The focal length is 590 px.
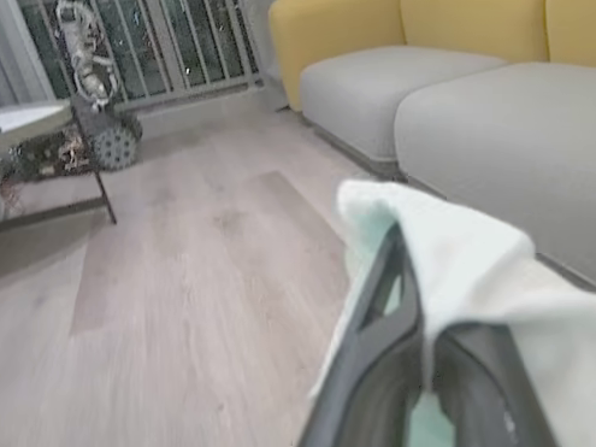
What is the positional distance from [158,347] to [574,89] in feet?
3.798

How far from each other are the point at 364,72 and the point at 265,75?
5.843ft

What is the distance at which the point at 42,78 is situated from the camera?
3.734 meters

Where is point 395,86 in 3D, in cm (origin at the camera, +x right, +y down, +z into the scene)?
(31.8, -46.3, 194.2)

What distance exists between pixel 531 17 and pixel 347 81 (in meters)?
0.754

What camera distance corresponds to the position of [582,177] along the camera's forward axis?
993 millimetres

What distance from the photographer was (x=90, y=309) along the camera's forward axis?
1.792 metres

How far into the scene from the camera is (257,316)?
1512 millimetres

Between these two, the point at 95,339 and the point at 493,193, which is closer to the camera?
the point at 493,193

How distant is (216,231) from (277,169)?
60.8 centimetres

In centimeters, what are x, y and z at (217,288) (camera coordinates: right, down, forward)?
(-20.9, 17.1, 171.1)

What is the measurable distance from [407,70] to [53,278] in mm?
1344

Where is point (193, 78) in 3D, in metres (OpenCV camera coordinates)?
(-0.686, -0.972, 4.119)

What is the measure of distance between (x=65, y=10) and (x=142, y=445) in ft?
8.864

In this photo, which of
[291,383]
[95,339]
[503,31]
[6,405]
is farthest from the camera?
[503,31]

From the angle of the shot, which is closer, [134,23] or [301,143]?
[301,143]

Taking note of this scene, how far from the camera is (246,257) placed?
184.7 centimetres

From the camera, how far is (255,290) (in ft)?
5.365

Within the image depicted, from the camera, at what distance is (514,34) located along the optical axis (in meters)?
2.046

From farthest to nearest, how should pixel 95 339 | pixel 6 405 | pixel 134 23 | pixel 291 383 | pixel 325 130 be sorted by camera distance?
1. pixel 134 23
2. pixel 325 130
3. pixel 95 339
4. pixel 6 405
5. pixel 291 383

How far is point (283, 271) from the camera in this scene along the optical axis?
1.688 meters

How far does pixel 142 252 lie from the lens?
6.882 ft
